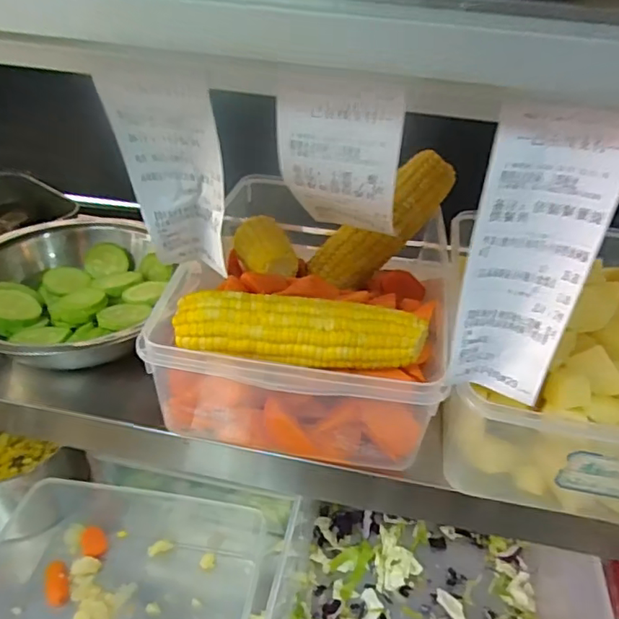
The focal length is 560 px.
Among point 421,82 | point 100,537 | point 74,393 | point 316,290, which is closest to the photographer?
point 421,82

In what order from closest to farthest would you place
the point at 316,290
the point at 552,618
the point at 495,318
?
1. the point at 495,318
2. the point at 316,290
3. the point at 552,618

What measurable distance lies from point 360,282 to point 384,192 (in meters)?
0.254

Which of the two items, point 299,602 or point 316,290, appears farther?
point 299,602

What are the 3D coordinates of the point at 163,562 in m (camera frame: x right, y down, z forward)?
(-0.165, 0.286, 0.632)

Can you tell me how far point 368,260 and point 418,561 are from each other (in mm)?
360

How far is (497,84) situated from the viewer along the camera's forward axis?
216mm

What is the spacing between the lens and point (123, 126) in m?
0.276

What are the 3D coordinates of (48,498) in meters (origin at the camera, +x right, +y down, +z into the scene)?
(-0.300, 0.217, 0.642)

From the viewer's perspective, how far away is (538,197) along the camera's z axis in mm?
246

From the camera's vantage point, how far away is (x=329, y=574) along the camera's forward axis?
622 mm

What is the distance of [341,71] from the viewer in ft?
0.739

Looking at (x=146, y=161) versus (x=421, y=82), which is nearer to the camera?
(x=421, y=82)

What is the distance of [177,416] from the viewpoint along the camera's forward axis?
0.381 metres

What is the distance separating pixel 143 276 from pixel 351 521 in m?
0.381

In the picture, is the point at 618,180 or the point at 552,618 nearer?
the point at 618,180

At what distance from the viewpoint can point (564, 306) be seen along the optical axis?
0.878ft

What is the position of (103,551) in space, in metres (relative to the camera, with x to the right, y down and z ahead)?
(-0.235, 0.276, 0.637)

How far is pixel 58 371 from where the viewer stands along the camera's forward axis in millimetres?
477

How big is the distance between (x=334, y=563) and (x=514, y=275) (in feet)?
1.540

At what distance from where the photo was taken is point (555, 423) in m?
0.380

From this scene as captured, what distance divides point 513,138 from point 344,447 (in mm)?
223

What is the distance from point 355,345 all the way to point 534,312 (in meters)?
0.122
